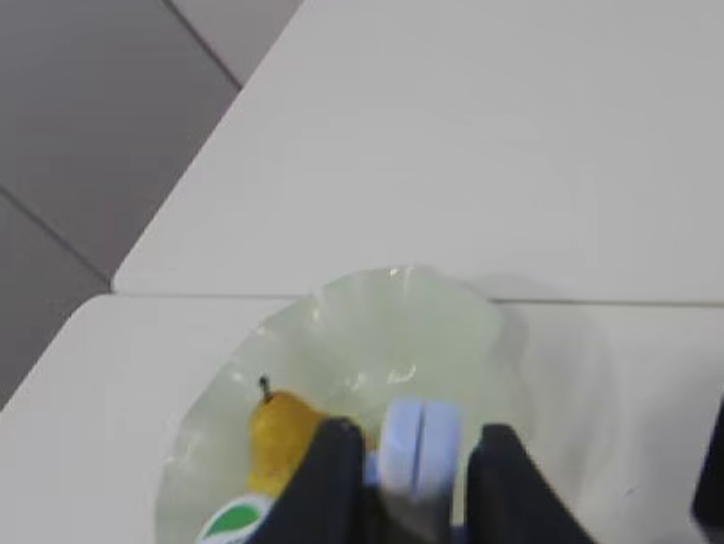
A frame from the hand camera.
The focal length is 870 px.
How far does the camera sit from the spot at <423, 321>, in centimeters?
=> ~52.3 centimeters
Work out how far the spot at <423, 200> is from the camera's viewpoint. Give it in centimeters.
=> ~66.7 centimeters
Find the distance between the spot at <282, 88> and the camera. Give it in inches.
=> ~37.0 inches
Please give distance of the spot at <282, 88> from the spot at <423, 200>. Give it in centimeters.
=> ~33.3 centimeters
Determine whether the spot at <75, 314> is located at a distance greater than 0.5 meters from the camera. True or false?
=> True
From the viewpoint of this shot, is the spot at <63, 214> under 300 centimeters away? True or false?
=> True
